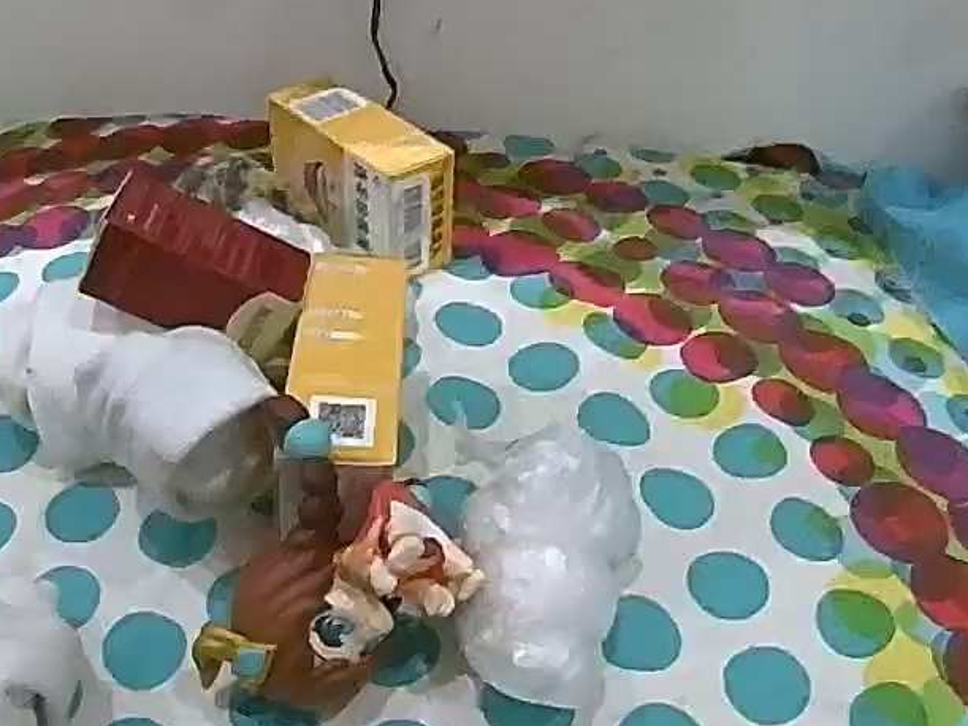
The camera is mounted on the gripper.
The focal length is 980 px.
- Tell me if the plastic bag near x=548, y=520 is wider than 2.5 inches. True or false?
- False.
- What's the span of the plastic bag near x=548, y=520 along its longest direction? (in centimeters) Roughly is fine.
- About 7 centimeters.
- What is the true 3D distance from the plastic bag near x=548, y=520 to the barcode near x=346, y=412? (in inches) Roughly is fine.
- ~2 inches
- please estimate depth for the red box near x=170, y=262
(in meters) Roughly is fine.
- Maybe 0.25 meters.
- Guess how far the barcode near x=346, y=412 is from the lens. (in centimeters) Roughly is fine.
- It's roughly 25 centimeters from the lens.
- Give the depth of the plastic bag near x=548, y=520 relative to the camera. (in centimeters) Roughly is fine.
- It's 24 centimeters away.
